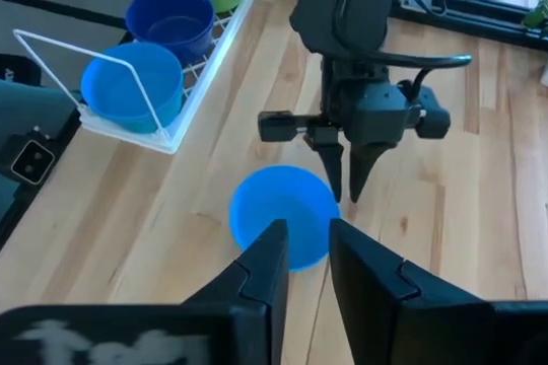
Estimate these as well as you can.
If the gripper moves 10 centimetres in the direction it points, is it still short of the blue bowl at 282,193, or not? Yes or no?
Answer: Yes.
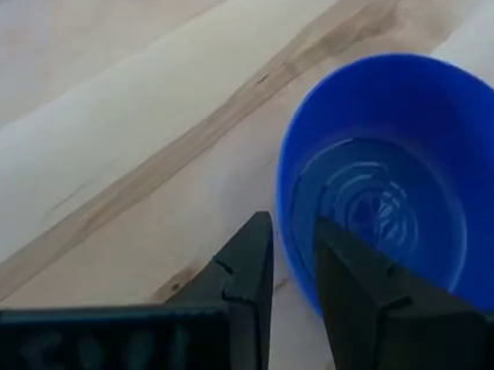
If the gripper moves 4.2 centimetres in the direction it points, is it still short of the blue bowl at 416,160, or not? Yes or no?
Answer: Yes.
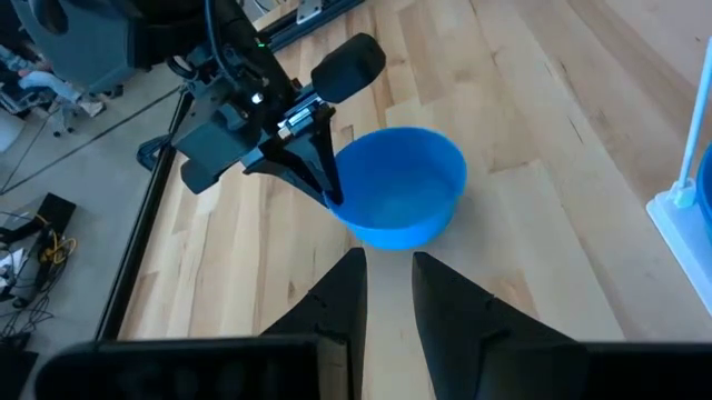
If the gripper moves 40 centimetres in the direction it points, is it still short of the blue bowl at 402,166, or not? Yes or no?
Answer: No.
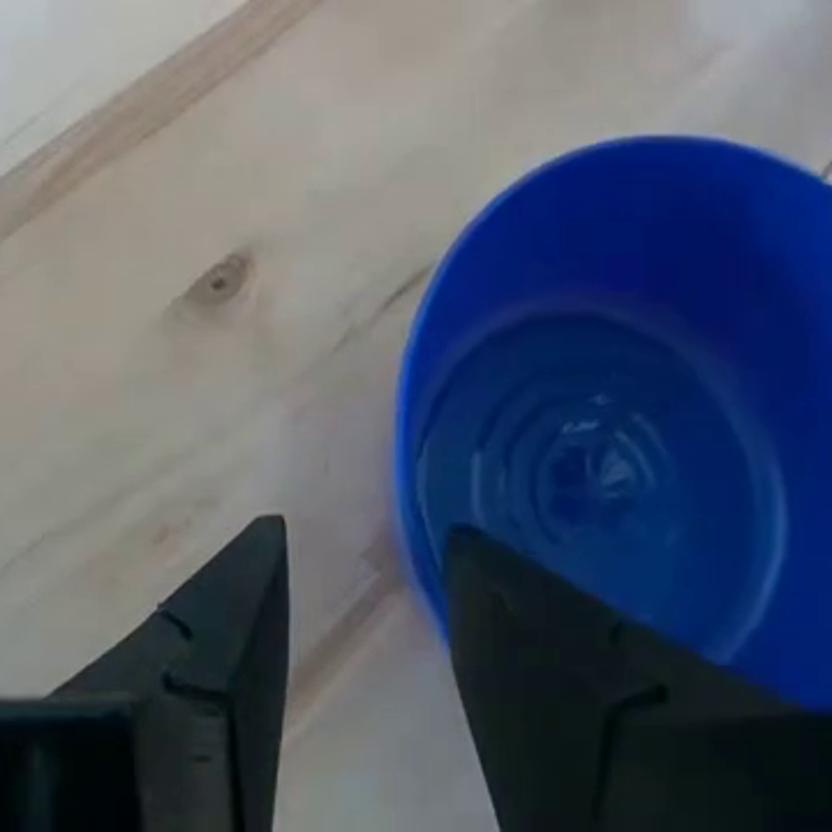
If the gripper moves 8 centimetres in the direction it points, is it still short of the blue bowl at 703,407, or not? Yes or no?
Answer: No.
